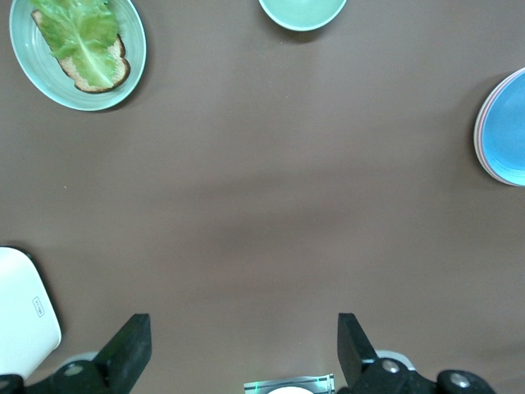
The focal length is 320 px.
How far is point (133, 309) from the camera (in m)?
0.628
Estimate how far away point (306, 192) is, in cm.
56.2
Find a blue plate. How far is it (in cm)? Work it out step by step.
Position in the image: (500, 131)
Edges: (500, 84), (500, 180)
Size in pixels = 180 - 84 = 96 px
Physical size ≈ 15.7 cm
Depth = focal length * physical size / size in pixels = 320 * 15.7 / 96 = 52.3 cm
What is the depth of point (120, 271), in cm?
60.5
